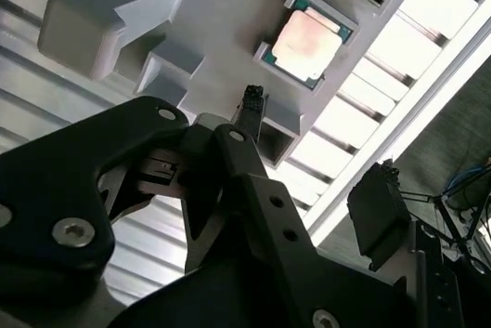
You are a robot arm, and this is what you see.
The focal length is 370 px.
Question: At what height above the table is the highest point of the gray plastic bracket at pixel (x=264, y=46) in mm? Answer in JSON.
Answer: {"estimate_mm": 16}

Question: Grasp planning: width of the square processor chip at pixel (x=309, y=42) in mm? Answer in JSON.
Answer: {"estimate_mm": 43}

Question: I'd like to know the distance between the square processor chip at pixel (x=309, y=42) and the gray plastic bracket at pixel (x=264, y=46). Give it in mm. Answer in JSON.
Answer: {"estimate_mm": 35}

